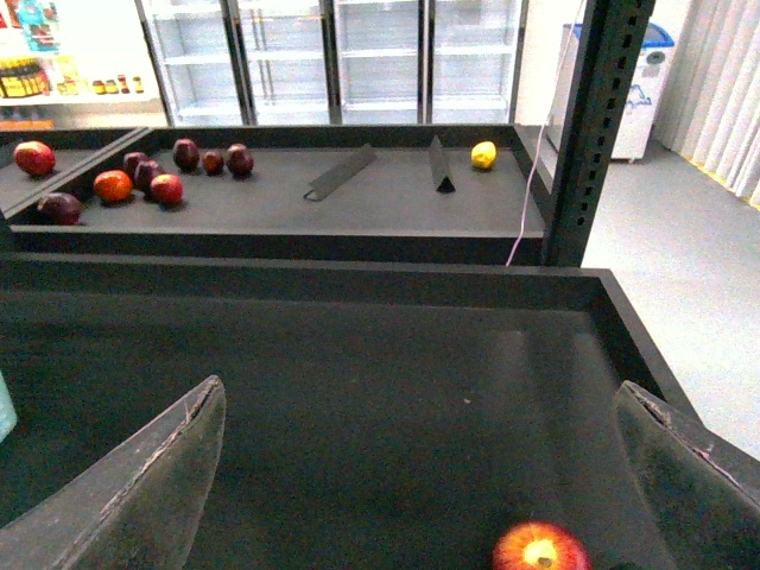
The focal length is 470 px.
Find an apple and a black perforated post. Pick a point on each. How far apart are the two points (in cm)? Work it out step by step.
Apple: at (534, 545), depth: about 40.7 cm
Black perforated post: at (613, 23), depth: about 58.1 cm
Offset in the image plane: about 57.5 cm
Depth offset = 58.1 - 40.7 = 17.4 cm
Total distance = sqrt(offset in the image plane^2 + depth offset^2) = sqrt(57.5^2 + 17.4^2) = 60.1 cm
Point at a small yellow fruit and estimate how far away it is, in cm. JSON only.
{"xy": [483, 151], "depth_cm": 133.5}
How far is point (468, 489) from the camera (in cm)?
52.9
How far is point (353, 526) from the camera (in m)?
0.50
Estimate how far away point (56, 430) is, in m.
0.60
